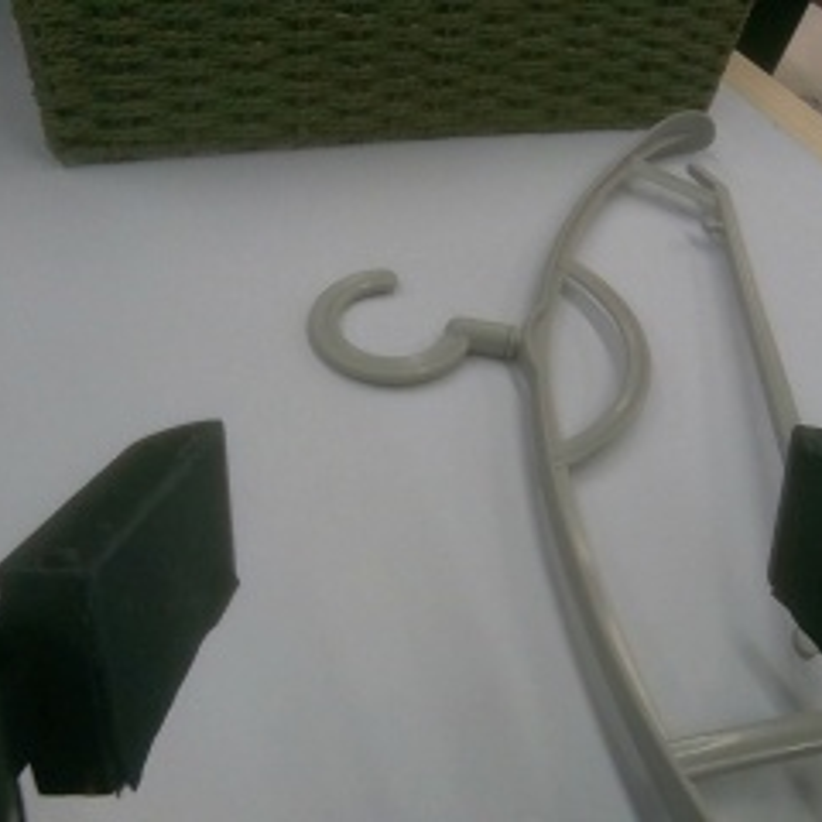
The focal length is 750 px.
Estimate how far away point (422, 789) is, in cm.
18.7
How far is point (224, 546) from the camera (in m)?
0.093
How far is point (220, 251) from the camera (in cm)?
31.8
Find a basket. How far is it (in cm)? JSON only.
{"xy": [166, 77], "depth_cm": 33.0}
